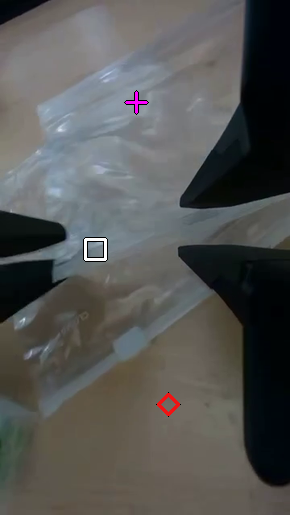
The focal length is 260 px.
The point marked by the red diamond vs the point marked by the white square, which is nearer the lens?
the point marked by the red diamond
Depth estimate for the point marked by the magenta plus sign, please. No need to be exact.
169 millimetres
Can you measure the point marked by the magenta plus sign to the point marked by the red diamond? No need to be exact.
172 millimetres
